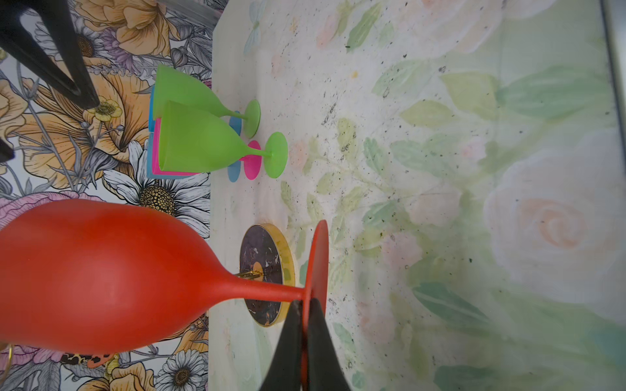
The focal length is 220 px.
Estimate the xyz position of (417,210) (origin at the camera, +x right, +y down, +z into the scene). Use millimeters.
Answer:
(101, 19, 198)

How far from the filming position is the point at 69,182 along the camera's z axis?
50.2 centimetres

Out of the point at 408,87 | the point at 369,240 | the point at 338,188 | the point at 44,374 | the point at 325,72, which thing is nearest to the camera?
the point at 408,87

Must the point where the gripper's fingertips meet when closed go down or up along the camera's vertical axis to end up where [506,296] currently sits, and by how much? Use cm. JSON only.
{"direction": "down", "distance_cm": 1.8}

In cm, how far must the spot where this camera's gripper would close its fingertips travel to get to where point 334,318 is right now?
20.1

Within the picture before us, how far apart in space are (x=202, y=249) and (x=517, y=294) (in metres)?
0.20

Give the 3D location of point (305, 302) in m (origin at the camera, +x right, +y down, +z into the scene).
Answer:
(0.000, 0.042, 0.086)

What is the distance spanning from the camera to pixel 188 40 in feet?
2.27

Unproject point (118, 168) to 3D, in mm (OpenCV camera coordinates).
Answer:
(-473, -47, 558)

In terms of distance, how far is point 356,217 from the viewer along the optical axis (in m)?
0.25

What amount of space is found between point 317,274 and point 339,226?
16.6 centimetres

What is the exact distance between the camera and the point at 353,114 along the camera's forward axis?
25.6 centimetres

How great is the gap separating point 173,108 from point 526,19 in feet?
1.06

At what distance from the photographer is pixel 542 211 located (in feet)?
0.46

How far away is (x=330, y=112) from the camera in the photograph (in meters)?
0.29

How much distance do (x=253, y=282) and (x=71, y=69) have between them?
19.5cm

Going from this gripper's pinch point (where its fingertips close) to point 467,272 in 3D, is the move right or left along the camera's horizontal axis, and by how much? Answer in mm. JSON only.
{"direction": "right", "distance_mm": 124}

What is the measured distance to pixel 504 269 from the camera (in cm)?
15.2

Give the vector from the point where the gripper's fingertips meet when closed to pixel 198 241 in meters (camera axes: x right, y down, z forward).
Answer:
(-0.049, -0.028, 0.008)

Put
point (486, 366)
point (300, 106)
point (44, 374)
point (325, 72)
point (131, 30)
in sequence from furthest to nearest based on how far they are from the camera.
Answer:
point (131, 30)
point (44, 374)
point (300, 106)
point (325, 72)
point (486, 366)

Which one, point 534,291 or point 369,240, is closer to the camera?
point 534,291

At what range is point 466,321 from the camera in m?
0.17

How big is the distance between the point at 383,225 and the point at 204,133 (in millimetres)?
231

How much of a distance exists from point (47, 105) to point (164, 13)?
387mm

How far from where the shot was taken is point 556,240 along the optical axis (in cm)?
13.5

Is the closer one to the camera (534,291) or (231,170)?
(534,291)

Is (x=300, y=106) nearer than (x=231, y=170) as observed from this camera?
Yes
